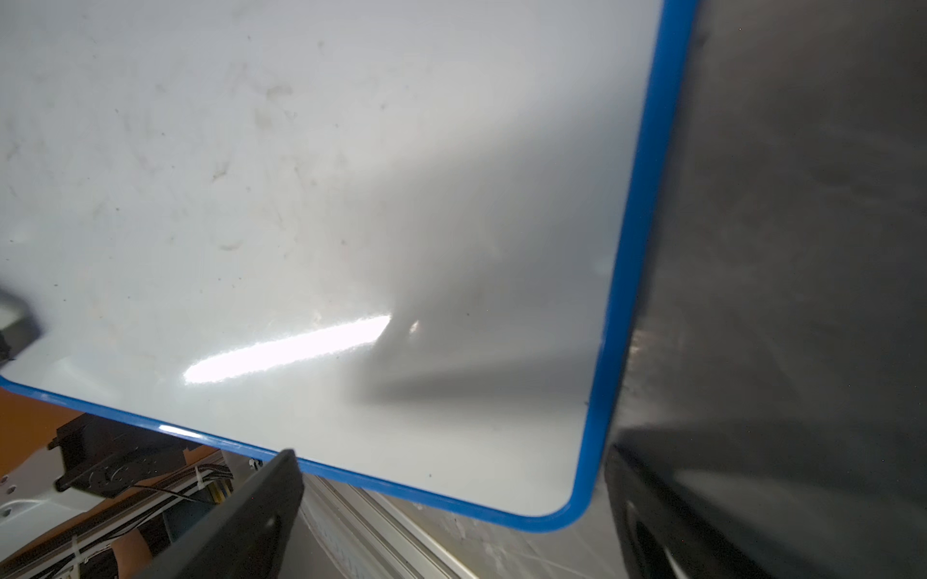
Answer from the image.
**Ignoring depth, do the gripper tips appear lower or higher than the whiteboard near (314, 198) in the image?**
Lower

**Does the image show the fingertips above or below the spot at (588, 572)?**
Above

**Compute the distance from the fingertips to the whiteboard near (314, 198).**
Roughly 8.9 centimetres

